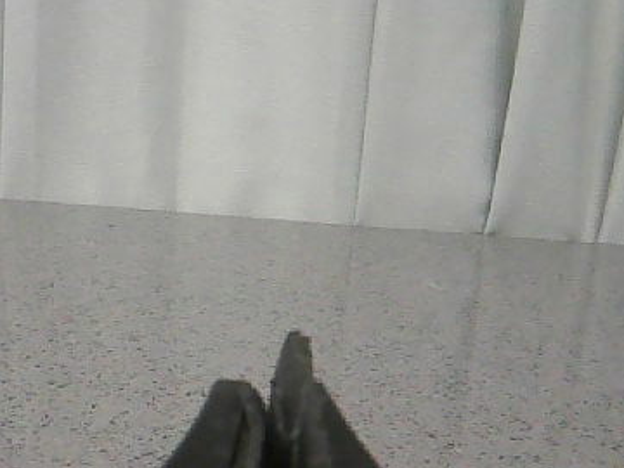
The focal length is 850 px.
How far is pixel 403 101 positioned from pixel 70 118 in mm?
284

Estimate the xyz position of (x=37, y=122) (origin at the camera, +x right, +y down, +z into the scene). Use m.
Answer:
(-0.235, -0.096, 0.721)

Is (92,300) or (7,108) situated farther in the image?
(7,108)

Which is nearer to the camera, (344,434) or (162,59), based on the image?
(344,434)

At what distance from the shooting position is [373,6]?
0.707 m

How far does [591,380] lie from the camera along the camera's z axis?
0.461 metres

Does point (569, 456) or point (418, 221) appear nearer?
point (569, 456)

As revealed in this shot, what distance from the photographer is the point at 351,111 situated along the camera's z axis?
2.396 feet

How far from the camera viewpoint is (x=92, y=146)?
0.731 meters

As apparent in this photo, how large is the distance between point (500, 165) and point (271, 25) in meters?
0.231

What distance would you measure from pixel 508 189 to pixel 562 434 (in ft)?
1.270

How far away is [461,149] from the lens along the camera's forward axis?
0.745 m

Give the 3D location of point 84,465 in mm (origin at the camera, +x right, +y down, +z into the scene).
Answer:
(-89, 91, 329)

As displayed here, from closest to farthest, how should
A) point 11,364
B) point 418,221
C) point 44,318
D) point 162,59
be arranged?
point 11,364 < point 44,318 < point 162,59 < point 418,221

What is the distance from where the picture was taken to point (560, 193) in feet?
2.496

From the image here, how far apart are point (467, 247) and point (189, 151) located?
252 mm

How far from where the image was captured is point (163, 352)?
0.445m

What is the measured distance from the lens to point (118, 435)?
355 mm

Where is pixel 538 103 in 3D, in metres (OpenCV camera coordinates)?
(0.191, -0.110, 0.731)

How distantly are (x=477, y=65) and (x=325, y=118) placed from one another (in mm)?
135

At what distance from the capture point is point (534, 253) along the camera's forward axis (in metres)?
0.717

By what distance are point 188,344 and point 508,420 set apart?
0.171 metres

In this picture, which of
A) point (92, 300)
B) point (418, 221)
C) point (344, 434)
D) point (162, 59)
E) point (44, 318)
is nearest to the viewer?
point (344, 434)
